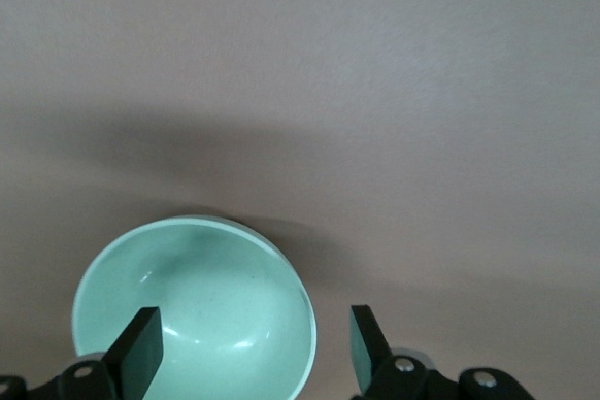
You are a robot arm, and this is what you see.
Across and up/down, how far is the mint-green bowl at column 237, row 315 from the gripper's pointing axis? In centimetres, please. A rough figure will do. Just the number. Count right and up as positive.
[-2, -5]
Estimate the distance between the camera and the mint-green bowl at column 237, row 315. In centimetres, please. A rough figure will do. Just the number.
26
